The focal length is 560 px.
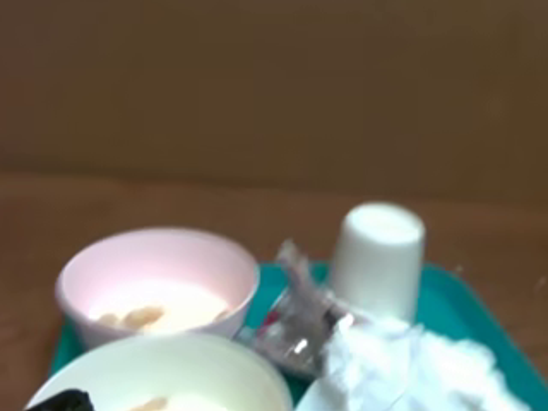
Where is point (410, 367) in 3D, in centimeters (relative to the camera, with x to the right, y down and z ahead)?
(7.5, 9.0, 29.8)

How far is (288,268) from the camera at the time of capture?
0.356 meters

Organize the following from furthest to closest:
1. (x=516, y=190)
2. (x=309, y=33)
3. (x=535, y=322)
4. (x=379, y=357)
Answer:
1. (x=516, y=190)
2. (x=309, y=33)
3. (x=535, y=322)
4. (x=379, y=357)

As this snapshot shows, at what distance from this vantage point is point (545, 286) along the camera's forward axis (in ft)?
1.602

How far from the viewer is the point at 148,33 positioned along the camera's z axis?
0.561 metres

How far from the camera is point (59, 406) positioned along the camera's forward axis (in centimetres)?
8.9

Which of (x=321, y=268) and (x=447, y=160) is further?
(x=447, y=160)

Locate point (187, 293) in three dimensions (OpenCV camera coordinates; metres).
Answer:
(-0.060, 0.064, 0.412)

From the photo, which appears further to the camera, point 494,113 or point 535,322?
point 494,113

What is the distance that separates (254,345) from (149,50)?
1.108 feet

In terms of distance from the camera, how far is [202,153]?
615 mm

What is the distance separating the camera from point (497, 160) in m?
0.645

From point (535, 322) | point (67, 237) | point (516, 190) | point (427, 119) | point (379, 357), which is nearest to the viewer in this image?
point (379, 357)

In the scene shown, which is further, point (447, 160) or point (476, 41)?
point (447, 160)

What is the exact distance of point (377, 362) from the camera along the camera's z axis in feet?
0.981

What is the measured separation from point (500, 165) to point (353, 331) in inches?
16.68

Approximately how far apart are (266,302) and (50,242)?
0.190 metres

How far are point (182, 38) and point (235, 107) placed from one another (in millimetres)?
83

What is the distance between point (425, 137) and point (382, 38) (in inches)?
4.89

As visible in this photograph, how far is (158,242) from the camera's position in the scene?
41.7 cm

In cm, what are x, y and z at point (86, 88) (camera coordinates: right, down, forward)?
(-17.8, -11.3, 57.9)

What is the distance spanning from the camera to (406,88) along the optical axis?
59.9 centimetres

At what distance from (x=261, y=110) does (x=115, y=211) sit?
0.583 ft
